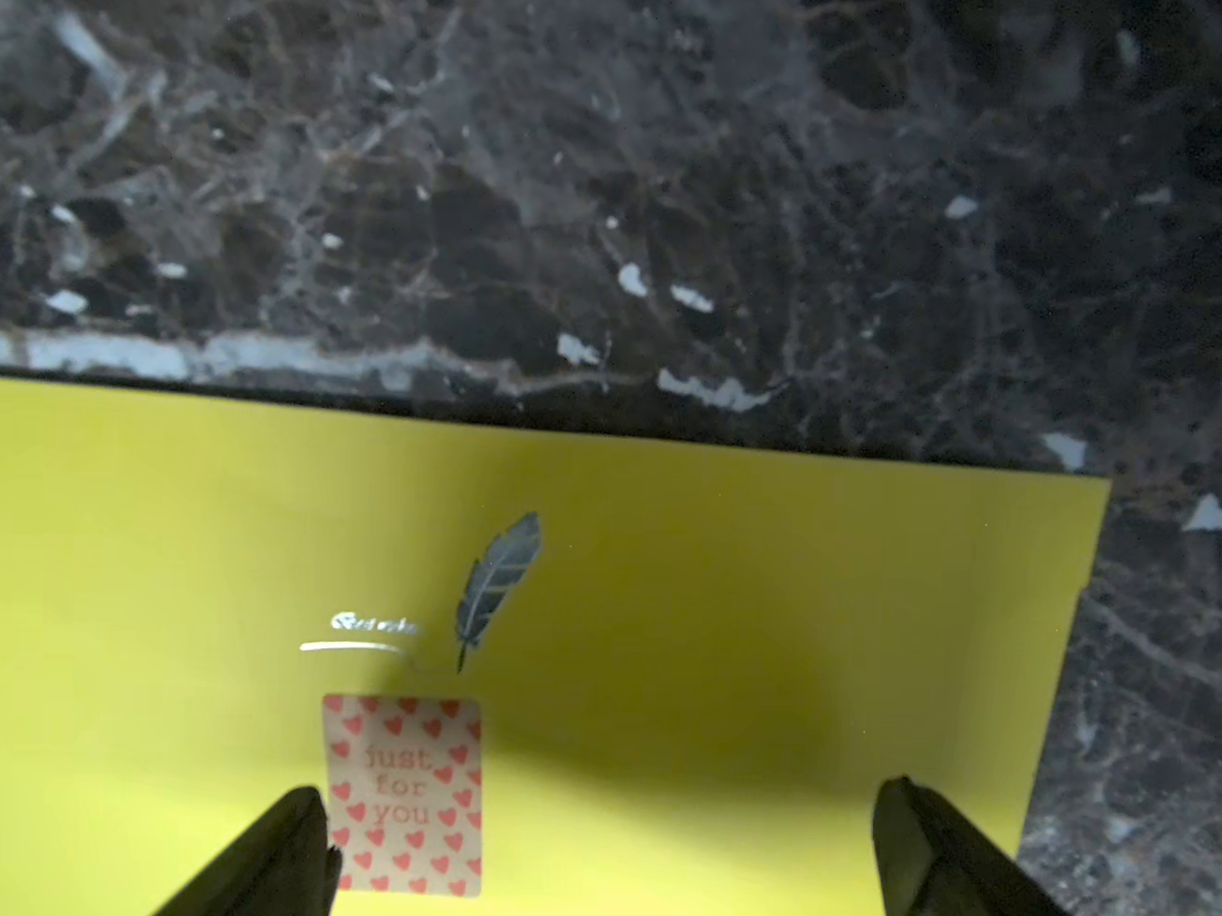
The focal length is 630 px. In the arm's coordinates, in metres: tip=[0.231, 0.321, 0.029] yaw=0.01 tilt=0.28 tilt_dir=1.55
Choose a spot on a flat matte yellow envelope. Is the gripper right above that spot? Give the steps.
Flat matte yellow envelope: pixel (5, 653)
Going straight down, the gripper lands at: (605, 741)
Offset right in the image ≈ -0.101 m
Offset up in the image ≈ 0.016 m
Image right, in the arm's axes = (cos(yaw), sin(yaw)) = (cos(0.01), sin(0.01)) = (1.000, 0.010)
Image up, in the arm's axes = (-sin(yaw), cos(yaw)) = (-0.010, 1.000)
Move = offset right × image right + offset up × image up = -0.101 × (1.000, 0.010) + 0.016 × (-0.010, 1.000) = (-0.101, 0.015) m
Target = tip + move = (0.231, 0.321) + (-0.101, 0.015) = (0.130, 0.336) m
Length of the move = √((-0.101)² + 0.015²) = 0.102 m
Lined up (within 0.02 m)? 0.102 ≥ 0.02, so no
